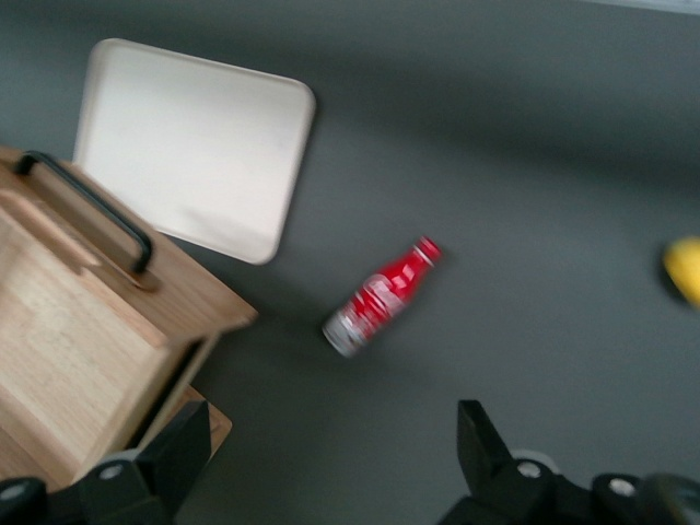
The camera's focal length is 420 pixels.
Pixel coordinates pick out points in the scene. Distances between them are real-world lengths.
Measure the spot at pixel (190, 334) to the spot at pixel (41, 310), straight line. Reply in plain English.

Measured in 3D, the distance from the spot at pixel (190, 334) to the spot at pixel (41, 310) is 8.0 inches.

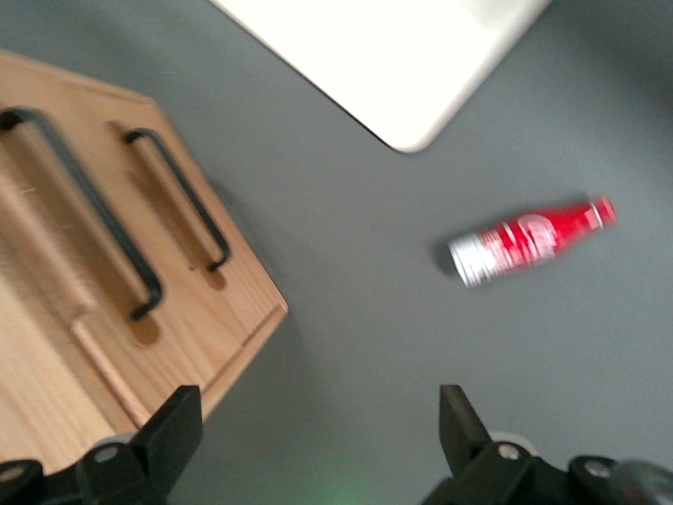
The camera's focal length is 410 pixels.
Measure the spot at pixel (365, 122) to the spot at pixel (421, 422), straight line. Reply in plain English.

Measured in 3D, the distance from the spot at pixel (365, 122) to the spot at pixel (421, 422) is 16.9 inches.

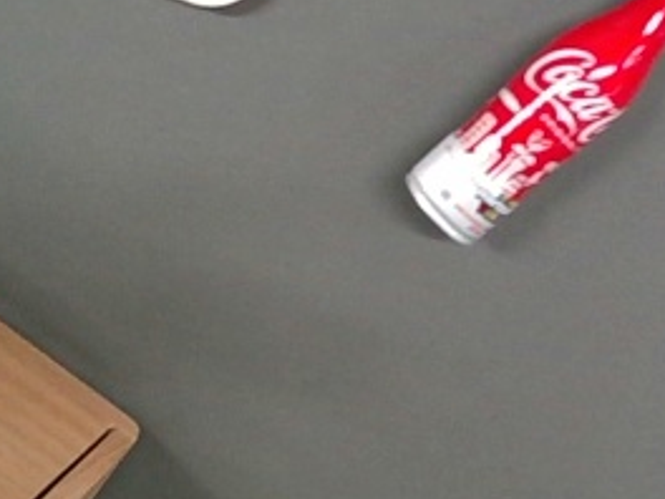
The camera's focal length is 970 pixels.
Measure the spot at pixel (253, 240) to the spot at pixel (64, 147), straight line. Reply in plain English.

Measured in 3D, the distance from the spot at pixel (253, 240) to the spot at pixel (64, 147) is 4.8 inches.

